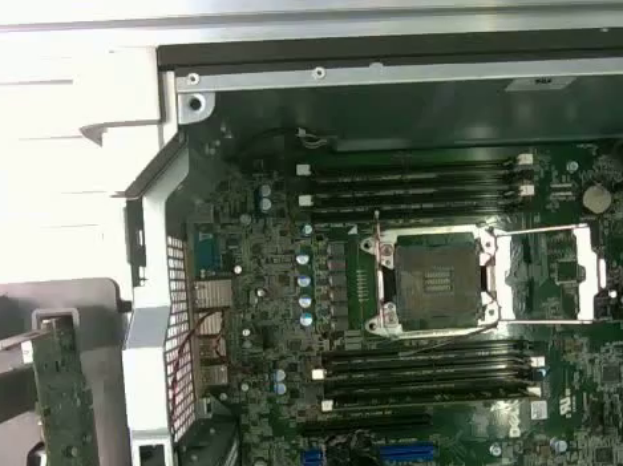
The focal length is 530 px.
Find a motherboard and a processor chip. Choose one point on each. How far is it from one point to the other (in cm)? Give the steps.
Motherboard: pixel (416, 329), depth ≈ 36.0 cm
Processor chip: pixel (437, 278), depth ≈ 35.9 cm
Gap across the image ≈ 3.8 cm
Depth gap = 36.0 - 35.9 = 0.1 cm
Distance = √(gap across the image² + depth gap²) = √(3.8² + 0.1²) = 3.8 cm
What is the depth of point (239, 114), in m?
0.241
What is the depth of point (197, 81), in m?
0.206
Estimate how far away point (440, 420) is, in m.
0.365
